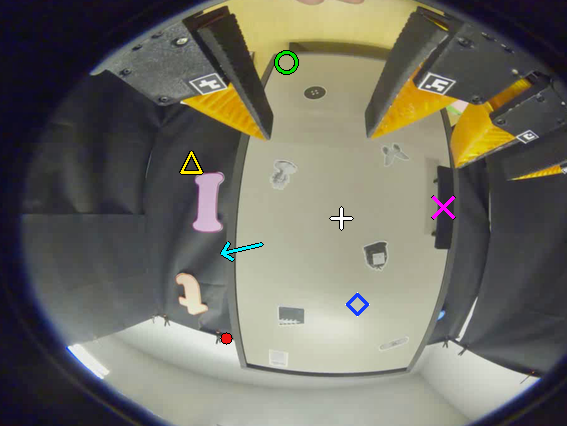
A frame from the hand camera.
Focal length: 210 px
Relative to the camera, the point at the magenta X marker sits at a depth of twenty-three centimetres.
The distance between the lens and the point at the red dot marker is ninety-four centimetres.
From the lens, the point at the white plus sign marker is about twenty-nine centimetres away.
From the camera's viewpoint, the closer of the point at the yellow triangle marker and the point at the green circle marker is the point at the green circle marker.
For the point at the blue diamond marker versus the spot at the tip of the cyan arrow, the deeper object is the spot at the tip of the cyan arrow.
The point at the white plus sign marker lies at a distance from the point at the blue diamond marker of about seventeen centimetres.
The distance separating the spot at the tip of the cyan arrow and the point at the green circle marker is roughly eighty-nine centimetres.
